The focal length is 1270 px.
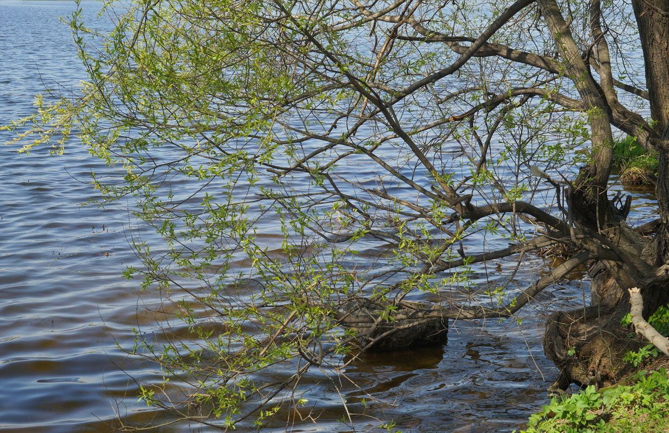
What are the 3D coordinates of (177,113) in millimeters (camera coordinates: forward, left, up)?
(8422, 1040, 680)

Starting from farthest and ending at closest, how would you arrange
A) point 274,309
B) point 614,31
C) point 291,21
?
point 274,309
point 614,31
point 291,21

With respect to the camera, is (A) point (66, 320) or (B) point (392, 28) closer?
(B) point (392, 28)

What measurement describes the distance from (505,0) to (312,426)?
493 cm

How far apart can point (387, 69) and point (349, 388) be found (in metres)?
3.30

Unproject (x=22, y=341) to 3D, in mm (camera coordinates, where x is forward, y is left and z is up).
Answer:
(14547, 3569, -1435)

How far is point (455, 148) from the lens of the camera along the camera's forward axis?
19.7 meters

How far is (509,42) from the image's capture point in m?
12.9

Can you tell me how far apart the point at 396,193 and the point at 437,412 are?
39.5 ft

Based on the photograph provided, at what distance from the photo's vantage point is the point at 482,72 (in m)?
11.0

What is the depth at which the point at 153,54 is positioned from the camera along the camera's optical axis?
756 centimetres

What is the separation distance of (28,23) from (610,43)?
233 ft

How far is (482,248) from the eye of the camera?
67.0 ft

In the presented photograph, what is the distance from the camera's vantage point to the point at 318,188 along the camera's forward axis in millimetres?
21922

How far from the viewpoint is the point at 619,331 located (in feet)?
37.8

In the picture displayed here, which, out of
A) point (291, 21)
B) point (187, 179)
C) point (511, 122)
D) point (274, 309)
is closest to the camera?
point (291, 21)

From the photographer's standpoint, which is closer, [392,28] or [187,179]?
[392,28]

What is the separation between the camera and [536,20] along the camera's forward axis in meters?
12.5

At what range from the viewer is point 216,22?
849 cm

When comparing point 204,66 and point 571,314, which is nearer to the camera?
point 204,66

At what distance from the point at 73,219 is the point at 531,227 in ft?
25.8

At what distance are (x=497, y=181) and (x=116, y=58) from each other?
291cm

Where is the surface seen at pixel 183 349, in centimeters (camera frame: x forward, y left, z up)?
(1416, 168, -148)
